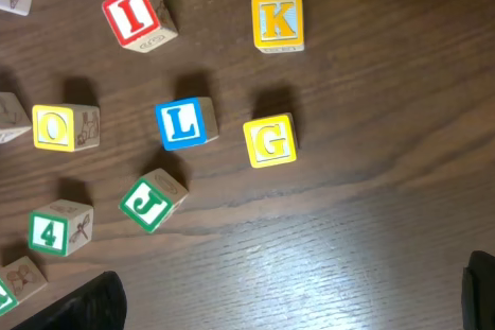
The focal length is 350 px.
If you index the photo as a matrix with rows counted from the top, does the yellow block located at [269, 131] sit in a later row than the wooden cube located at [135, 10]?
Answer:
Yes.
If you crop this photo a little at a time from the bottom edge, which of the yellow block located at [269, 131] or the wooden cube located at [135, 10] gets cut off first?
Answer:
The yellow block.
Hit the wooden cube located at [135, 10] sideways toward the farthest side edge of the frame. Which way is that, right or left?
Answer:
Right.
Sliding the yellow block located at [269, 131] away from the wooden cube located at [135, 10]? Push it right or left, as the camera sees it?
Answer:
Right.
